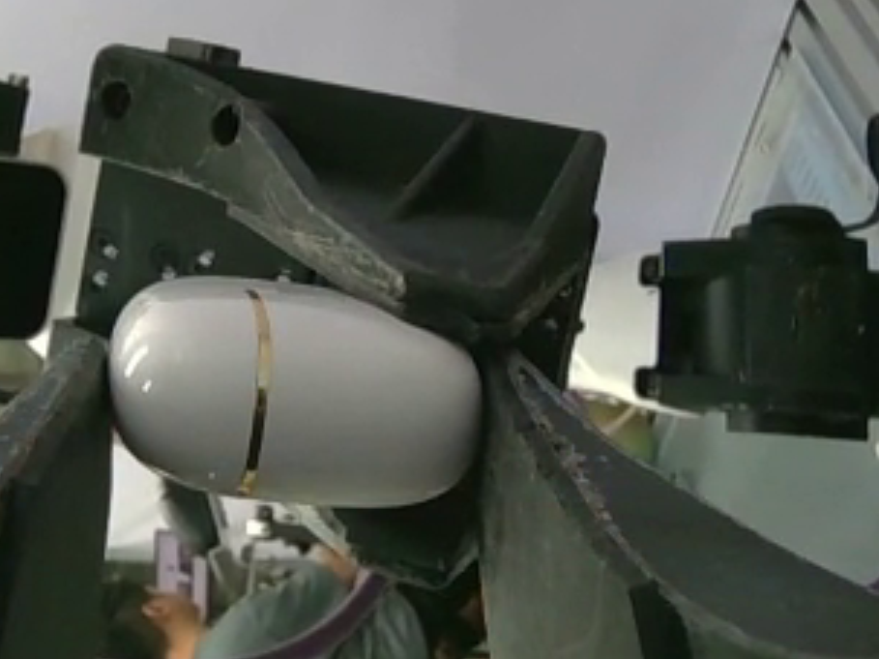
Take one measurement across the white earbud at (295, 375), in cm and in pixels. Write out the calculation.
Actual size ≈ 2.4 cm
Edges: (285, 499), (304, 285)
Size in the image = √((304 − 285)² + (499 − 285)²) = 215 px
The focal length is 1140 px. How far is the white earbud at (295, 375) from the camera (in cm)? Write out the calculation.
Depth = focal length × actual size / size in the image = 1140 × 2.4 / 215 = 12.7 cm
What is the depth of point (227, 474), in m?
0.12
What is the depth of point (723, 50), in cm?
74.1
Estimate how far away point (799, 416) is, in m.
0.43
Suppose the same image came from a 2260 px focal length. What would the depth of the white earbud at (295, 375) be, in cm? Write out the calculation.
Depth = focal length × actual size / size in the image = 2260 × 2.4 / 215 = 25.2 cm
